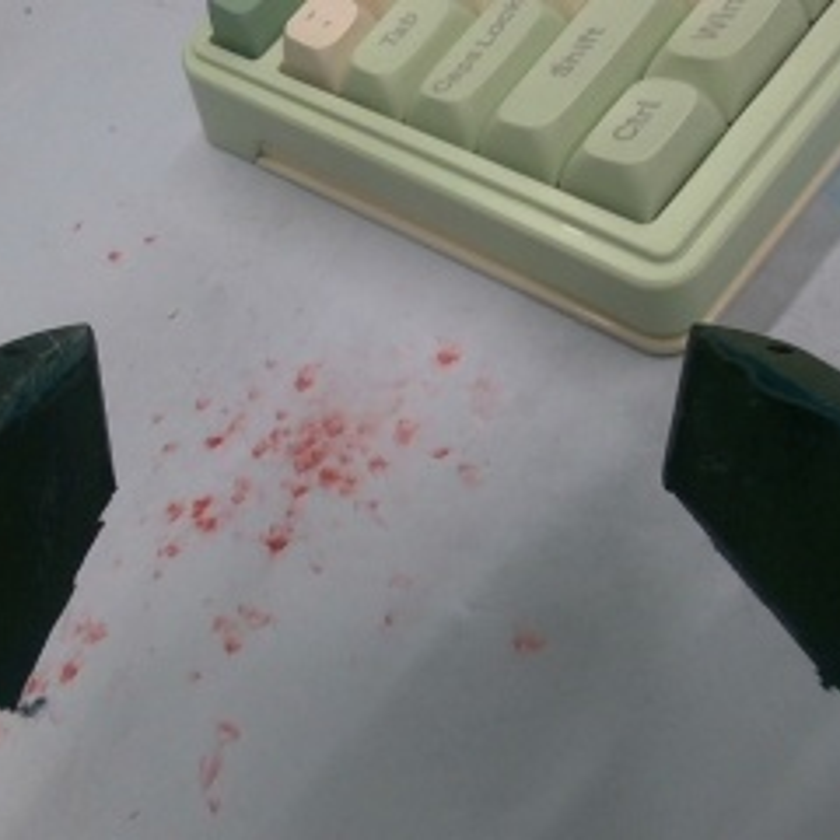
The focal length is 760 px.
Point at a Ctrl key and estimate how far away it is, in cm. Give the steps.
Pixel: (645, 148)
Edges: (603, 118), (682, 181)
Apparent size = sqrt((682 - 603)^2 + (181 - 118)^2) = 101 px
Real size ≈ 1.7 cm
Distance = focal length * real size / apparent size = 760 * 1.7 / 101 = 12.8 cm
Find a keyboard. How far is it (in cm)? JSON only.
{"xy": [600, 141], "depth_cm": 12.5}
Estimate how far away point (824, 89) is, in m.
0.12
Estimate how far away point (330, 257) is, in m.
0.18
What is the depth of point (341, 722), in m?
0.13
